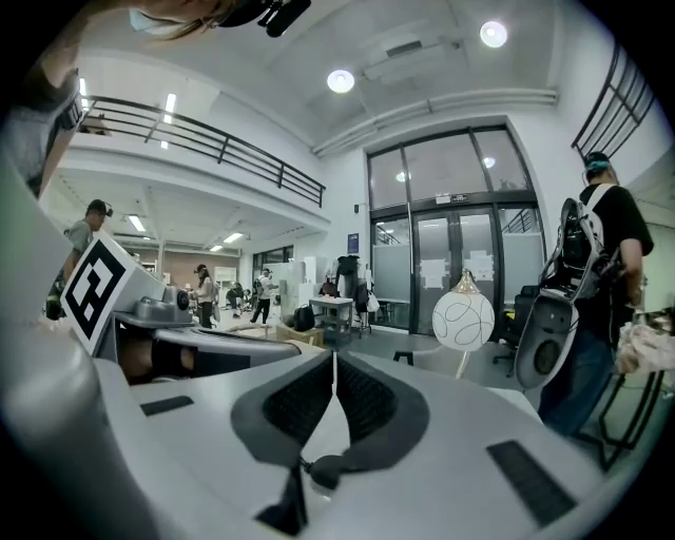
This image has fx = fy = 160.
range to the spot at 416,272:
293.8 centimetres.
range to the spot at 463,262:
239.6 centimetres.
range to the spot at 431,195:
274.5 centimetres.
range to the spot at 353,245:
342.8 centimetres.
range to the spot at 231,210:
287.9 centimetres.
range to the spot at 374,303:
277.2 centimetres.
